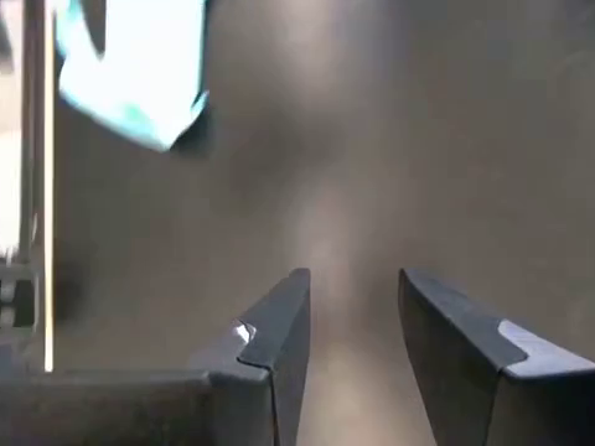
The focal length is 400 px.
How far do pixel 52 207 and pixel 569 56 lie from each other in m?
0.386

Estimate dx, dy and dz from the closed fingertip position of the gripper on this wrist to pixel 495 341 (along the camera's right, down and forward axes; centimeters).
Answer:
(1.4, 0.1, -4.4)

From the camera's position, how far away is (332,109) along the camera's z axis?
0.935 ft

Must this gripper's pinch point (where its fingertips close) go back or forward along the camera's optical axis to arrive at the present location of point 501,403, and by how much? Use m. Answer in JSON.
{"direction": "back", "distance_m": 0.052}

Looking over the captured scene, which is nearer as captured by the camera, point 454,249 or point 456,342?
point 456,342

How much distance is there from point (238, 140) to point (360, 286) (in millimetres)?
135

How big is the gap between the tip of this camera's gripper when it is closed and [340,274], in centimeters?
15.7

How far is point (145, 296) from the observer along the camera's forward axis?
286 millimetres

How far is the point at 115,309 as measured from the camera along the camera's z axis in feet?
0.947

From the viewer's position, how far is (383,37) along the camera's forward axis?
0.288m

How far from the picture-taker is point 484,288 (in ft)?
0.808

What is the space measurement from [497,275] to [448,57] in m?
0.155

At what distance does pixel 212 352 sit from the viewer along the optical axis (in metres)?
0.064

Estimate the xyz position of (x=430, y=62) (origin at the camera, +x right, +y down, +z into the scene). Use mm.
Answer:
(94, -114, 278)

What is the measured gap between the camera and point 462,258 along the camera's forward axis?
0.826 ft

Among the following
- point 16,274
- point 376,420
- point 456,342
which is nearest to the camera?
point 456,342

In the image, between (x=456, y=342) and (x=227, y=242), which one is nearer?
(x=456, y=342)

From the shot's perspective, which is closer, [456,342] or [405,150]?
[456,342]

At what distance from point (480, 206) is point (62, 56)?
34.1 cm

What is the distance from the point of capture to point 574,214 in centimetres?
24.3

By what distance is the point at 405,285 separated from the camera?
0.316 feet

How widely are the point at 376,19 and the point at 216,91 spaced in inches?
5.10

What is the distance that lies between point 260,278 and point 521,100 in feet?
0.699

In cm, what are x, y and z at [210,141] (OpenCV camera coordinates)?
(-6.3, -5.9, 29.8)

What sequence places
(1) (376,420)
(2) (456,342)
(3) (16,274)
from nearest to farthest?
(2) (456,342) < (1) (376,420) < (3) (16,274)

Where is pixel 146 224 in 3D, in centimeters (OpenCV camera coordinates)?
(-10.7, 0.1, 29.6)

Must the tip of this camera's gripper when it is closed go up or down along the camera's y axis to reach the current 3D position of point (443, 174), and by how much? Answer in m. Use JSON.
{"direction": "up", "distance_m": 0.051}
